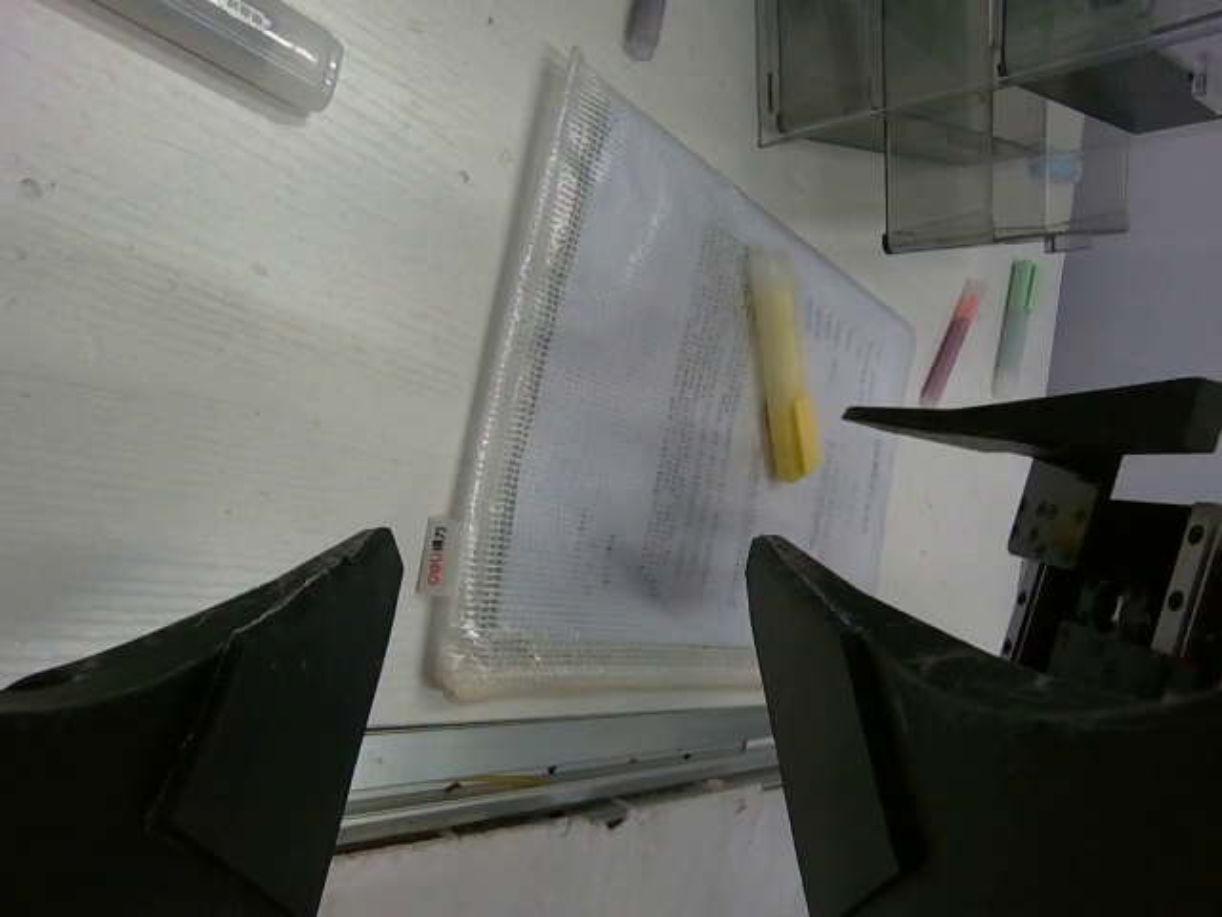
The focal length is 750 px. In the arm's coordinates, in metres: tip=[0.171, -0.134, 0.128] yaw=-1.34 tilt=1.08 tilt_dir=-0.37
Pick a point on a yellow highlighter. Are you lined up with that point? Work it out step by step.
Yellow highlighter: at (791, 411)
Spot straight below the gripper: (311, 502)
Gap right in the picture ≈ 0.240 m
Gap up in the picture ≈ 0.029 m
Picture right, in the arm's axes = (cos(yaw), sin(yaw)) = (cos(-1.34), sin(-1.34)) = (0.229, -0.973)
Picture up, in the arm's axes = (-sin(yaw), cos(yaw)) = (0.973, 0.229)
Move = gap right × picture right + gap up × picture up = 0.240 × (0.229, -0.973) + 0.029 × (0.973, 0.229) = (0.083, -0.227) m
New position = tip + move = (0.171, -0.134) + (0.083, -0.227) = (0.254, -0.361) m
Distance to move = √(0.083² + (-0.227)²) = 0.242 m
Lined up (within 0.02 m)? 0.242 ≥ 0.02, so no
